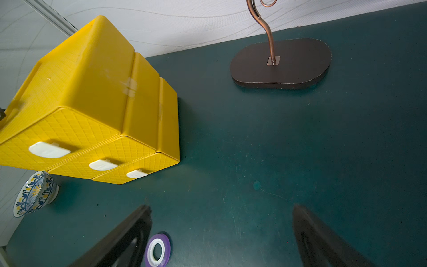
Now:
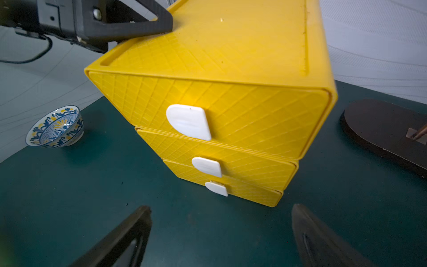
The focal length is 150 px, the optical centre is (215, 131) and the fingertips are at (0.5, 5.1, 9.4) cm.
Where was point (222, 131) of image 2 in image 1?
[75, 143]
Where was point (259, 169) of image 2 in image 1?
[124, 148]
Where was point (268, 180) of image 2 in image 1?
[139, 150]
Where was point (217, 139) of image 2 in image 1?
[82, 148]
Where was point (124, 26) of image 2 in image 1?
out of view
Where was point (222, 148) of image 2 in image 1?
[92, 150]
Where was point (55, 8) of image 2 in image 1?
out of view
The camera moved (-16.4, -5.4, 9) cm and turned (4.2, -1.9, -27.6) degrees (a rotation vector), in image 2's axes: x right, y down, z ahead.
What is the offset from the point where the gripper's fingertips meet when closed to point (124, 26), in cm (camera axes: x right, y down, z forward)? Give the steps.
In image 1: out of view, so can't triangulate
Estimated depth ~ 13.9 cm
Right of the camera ~ -8.5 cm
Down from the camera ~ -9.1 cm
Offset = (right, down, depth) - fingertips = (-8.5, -9.1, 13.9) - (0.5, 5.1, 9.4) = (-9.0, -14.2, 4.5) cm
Between the fingers? no
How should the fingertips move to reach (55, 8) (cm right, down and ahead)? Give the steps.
In image 1: out of view, so can't triangulate
Estimated depth ~ 13.8 cm
Right of the camera ~ -14.9 cm
Down from the camera ~ -10.6 cm
Offset = (right, down, depth) - fingertips = (-14.9, -10.6, 13.8) - (0.5, 5.1, 9.4) = (-15.4, -15.7, 4.4) cm
Between the fingers? no
